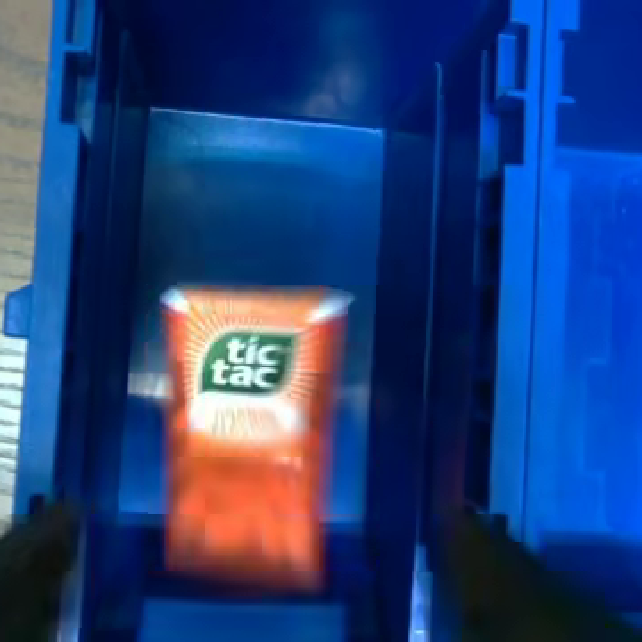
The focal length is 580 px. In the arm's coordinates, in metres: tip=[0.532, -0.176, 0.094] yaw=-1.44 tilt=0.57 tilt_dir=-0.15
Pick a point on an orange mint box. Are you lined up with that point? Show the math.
Orange mint box: pixel (248, 439)
Going straight down, the gripper lands at: (228, 477)
Offset right in the image ≈ 0.005 m
Offset up in the image ≈ 0.009 m
Image right, in the arm's axes = (cos(yaw), sin(yaw)) = (cos(-1.44), sin(-1.44)) = (0.130, -0.991)
Image up, in the arm's axes = (-sin(yaw), cos(yaw)) = (0.991, 0.130)
Move = offset right × image right + offset up × image up = 0.005 × (0.130, -0.991) + 0.009 × (0.991, 0.130) = (0.010, -0.004) m
Target = tip + move = (0.532, -0.176) + (0.010, -0.004) = (0.542, -0.180) m
Distance to move = √(0.010² + (-0.004)²) = 0.011 m
Lined up (within 0.02 m)? 0.011 < 0.02, so yes
